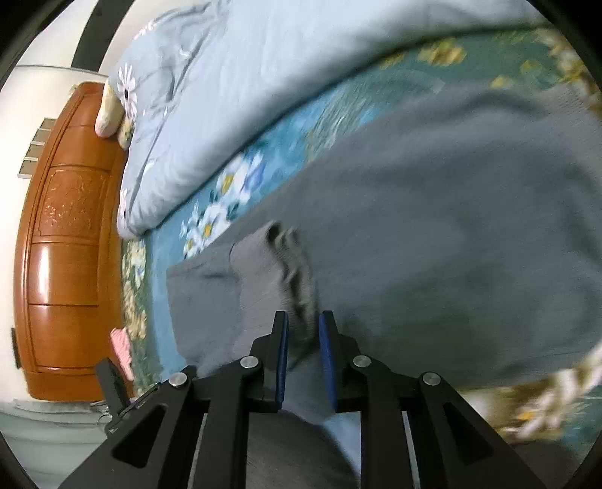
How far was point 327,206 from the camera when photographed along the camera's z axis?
17.6cm

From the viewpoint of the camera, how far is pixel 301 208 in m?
0.193

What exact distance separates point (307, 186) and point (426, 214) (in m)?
0.101

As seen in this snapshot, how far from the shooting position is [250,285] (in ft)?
0.632

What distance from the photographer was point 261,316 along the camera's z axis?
17.9 cm

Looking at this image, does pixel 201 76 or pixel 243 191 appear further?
pixel 201 76

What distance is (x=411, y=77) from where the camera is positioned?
13.8 centimetres

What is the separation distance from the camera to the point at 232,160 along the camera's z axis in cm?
28.3

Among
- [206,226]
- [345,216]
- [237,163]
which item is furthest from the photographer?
[206,226]

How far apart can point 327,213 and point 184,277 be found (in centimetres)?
21.7

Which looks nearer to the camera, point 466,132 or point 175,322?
point 466,132

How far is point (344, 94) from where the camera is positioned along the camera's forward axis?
17.9 cm

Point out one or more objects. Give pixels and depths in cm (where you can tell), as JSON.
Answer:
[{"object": "pale blue quilt", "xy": [264, 75], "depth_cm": 19.3}, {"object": "carved orange wooden headboard", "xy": [68, 240]}, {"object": "blanket", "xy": [301, 125], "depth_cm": 21.1}]

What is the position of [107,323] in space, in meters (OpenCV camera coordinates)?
(-0.810, 0.270, 0.692)

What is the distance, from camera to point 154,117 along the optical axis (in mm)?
437

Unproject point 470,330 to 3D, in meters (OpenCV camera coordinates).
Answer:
(0.104, 0.044, 0.109)

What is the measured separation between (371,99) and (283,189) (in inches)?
4.67

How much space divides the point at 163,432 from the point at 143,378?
83.4cm
